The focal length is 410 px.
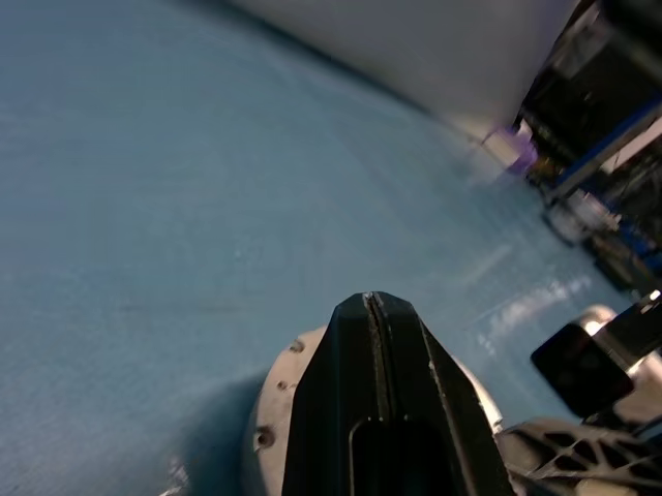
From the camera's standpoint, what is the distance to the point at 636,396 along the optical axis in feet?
0.55

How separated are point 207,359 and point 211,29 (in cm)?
36.5

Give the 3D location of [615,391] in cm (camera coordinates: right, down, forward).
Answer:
(11.6, 5.7, 16.5)

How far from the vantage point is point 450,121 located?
0.85 meters

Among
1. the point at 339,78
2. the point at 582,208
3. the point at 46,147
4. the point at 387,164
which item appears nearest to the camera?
the point at 46,147

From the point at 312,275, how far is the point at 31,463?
6.28 inches

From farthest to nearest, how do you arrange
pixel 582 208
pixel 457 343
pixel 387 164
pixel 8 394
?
pixel 582 208 > pixel 387 164 > pixel 457 343 > pixel 8 394

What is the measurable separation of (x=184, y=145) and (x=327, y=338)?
0.709 ft

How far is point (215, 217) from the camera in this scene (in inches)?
9.00

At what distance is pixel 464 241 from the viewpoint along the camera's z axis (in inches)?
17.51

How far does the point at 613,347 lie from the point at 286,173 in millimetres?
232

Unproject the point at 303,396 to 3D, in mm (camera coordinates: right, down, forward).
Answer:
(-5, 25, 70)

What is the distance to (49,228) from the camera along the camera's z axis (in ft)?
0.54

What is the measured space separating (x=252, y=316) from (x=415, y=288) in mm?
153

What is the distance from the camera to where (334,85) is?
526 millimetres

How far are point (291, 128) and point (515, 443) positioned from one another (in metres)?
0.32

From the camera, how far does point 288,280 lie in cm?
23.1

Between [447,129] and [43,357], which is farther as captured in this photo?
[447,129]

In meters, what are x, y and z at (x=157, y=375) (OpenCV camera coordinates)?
(-0.065, 0.047, 0.152)

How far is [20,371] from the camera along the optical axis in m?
0.13

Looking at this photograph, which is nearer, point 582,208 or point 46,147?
point 46,147

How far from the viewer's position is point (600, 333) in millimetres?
182

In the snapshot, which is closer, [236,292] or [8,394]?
[8,394]
